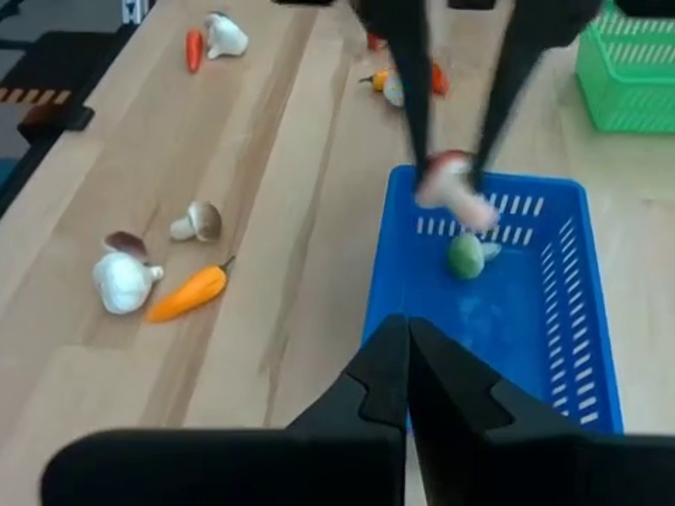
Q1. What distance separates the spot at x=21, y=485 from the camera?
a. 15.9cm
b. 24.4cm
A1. b. 24.4cm

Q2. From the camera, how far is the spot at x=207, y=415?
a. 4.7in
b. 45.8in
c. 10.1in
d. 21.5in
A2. c. 10.1in

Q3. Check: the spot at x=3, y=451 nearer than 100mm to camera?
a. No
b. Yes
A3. a. No

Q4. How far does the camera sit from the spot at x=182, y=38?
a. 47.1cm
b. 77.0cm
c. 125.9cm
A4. a. 47.1cm

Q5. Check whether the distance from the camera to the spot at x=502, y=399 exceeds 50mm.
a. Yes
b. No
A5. a. Yes

